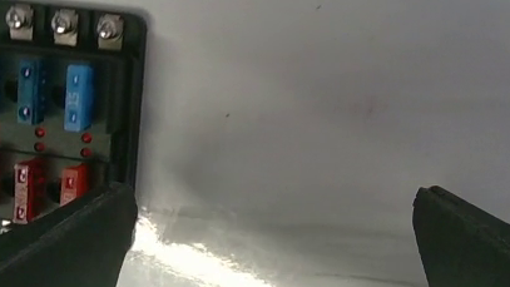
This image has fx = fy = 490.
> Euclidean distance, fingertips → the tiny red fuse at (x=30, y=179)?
76 millimetres.
